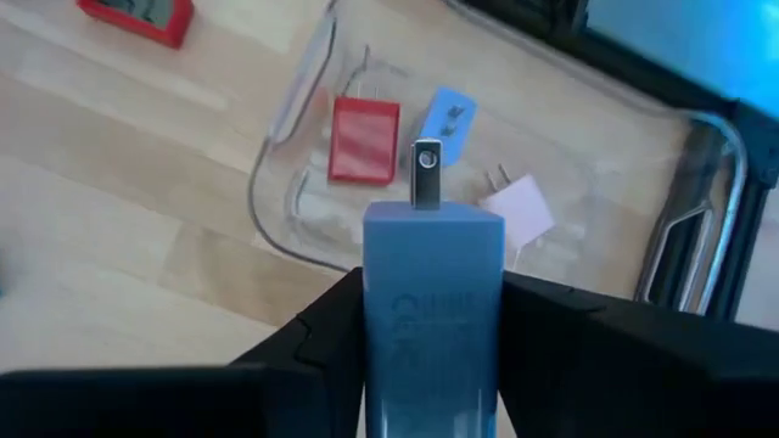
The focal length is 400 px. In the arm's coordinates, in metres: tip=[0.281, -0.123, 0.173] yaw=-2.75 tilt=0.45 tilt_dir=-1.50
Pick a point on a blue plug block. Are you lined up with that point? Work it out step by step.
Blue plug block: at (431, 248)
Spot straight below the gripper: (426, 284)
Gap right in the image ≈ -0.007 m
Gap up in the image ≈ 0.010 m
Image right, in the arm's axes = (cos(yaw), sin(yaw)) = (cos(-2.75), sin(-2.75)) = (-0.924, -0.382)
Image up, in the arm's axes = (-sin(yaw), cos(yaw)) = (0.382, -0.924)
Move = gap right × image right + gap up × image up = -0.007 × (-0.924, -0.382) + 0.010 × (0.382, -0.924) = (0.010, -0.007) m
Goal = tip + move = (0.281, -0.123) + (0.010, -0.007) = (0.291, -0.130) m
Length of the move = √(0.010² + (-0.007)²) = 0.012 m
Lined up (within 0.02 m)? 0.012 < 0.02, so yes
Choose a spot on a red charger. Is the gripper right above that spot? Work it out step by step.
Red charger: at (366, 119)
Spot straight below the gripper: (426, 284)
Gap right in the image ≈ -0.003 m
Gap up in the image ≈ 0.095 m
Image right, in the arm's axes = (cos(yaw), sin(yaw)) = (cos(-2.75), sin(-2.75)) = (-0.924, -0.382)
Image up, in the arm's axes = (-sin(yaw), cos(yaw)) = (0.382, -0.924)
Move = gap right × image right + gap up × image up = -0.003 × (-0.924, -0.382) + 0.095 × (0.382, -0.924) = (0.039, -0.087) m
Goal = tip + move = (0.281, -0.123) + (0.039, -0.087) = (0.320, -0.210) m
Length of the move = √(0.039² + (-0.087)²) = 0.095 m
Lined up (within 0.02 m)? 0.095 ≥ 0.02, so no
